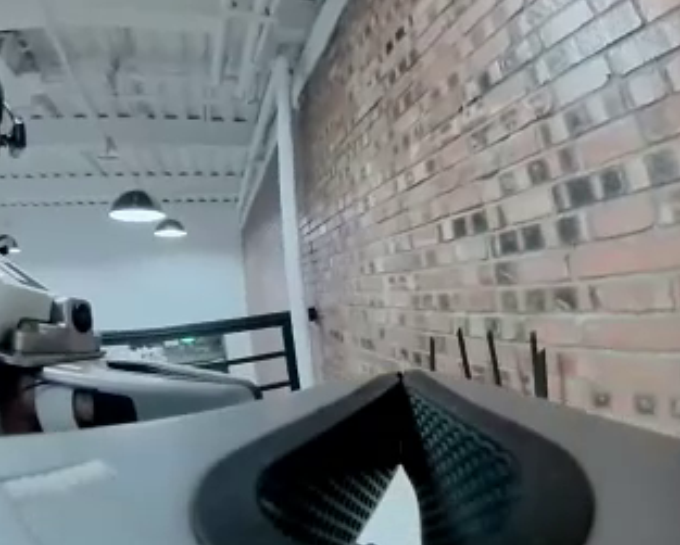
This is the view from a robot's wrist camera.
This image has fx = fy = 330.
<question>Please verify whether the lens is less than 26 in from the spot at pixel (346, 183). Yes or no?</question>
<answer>no</answer>
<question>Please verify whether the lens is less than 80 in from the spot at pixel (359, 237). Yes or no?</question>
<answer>yes</answer>
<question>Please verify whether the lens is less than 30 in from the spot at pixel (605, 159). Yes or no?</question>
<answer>yes</answer>
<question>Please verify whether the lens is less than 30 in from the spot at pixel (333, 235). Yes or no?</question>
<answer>no</answer>
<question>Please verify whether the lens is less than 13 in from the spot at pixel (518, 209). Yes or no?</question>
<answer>no</answer>
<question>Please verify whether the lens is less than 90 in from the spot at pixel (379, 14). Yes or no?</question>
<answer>yes</answer>
